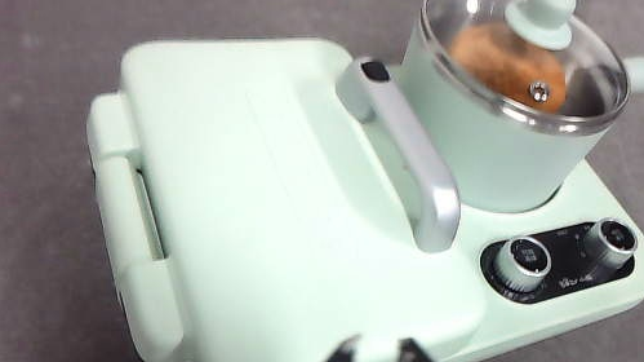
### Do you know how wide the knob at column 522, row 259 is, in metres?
0.032

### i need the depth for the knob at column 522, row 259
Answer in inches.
15.2

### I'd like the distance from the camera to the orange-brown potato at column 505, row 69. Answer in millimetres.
401

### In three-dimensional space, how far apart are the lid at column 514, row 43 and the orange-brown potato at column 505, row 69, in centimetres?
1.9

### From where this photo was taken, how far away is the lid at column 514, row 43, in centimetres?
40.2

